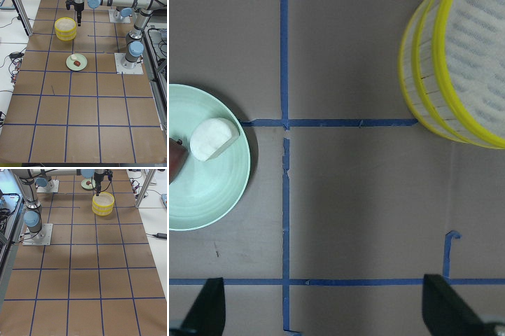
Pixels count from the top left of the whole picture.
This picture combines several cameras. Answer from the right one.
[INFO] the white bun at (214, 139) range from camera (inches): 16.4
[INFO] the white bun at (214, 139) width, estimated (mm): 43
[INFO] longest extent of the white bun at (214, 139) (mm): 65
